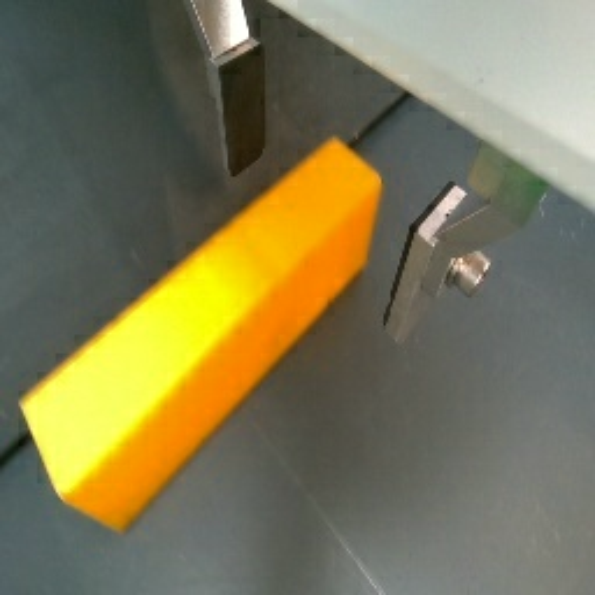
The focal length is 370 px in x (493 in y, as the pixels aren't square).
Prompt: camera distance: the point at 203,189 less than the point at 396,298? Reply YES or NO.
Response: NO

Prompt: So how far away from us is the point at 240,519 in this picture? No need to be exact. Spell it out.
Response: fifteen centimetres

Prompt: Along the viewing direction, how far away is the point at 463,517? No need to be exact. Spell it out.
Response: fifteen centimetres

